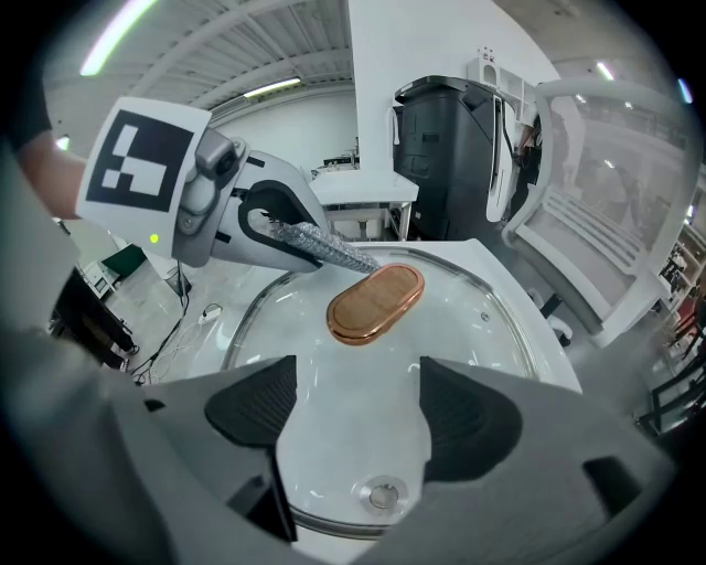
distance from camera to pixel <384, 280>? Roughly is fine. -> approximately 11 centimetres
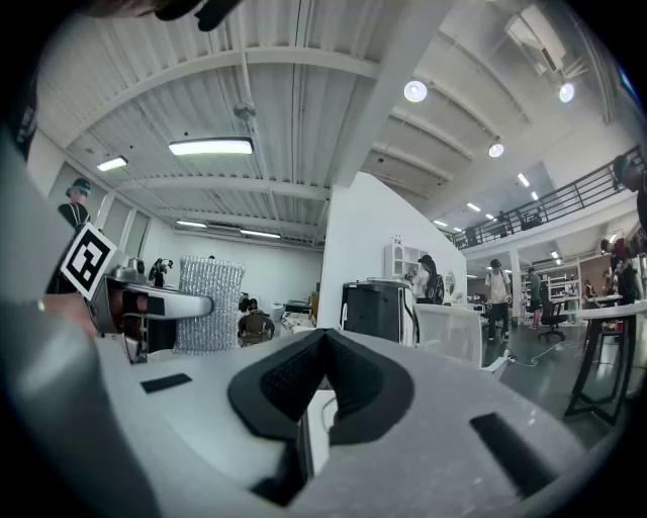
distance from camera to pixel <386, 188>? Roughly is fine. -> approximately 354 centimetres
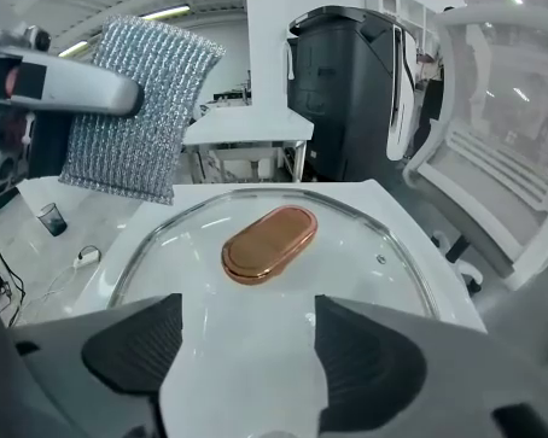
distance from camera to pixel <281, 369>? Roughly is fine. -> approximately 20 centimetres
